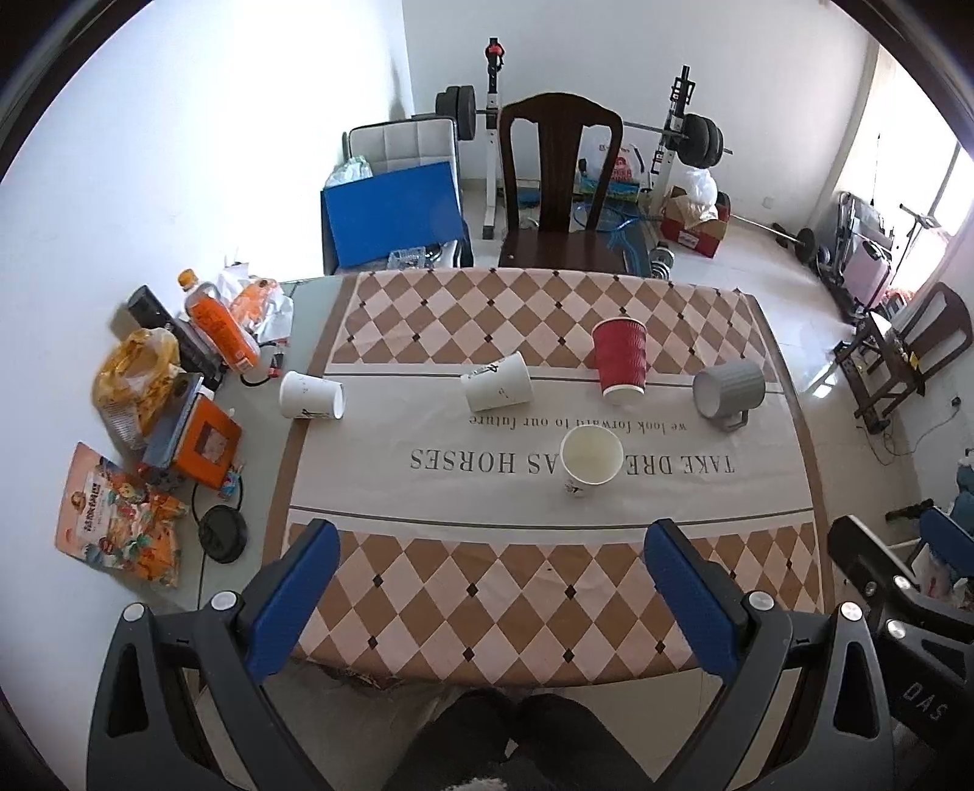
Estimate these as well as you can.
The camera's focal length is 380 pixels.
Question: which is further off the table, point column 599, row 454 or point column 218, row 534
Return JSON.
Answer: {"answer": "point column 599, row 454"}

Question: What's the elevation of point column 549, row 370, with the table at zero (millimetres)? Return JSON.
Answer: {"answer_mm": 0}

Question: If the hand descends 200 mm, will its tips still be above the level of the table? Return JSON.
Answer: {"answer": true}

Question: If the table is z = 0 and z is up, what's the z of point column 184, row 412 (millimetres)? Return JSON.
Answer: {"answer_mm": 131}

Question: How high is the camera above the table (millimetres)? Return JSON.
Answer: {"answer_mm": 486}

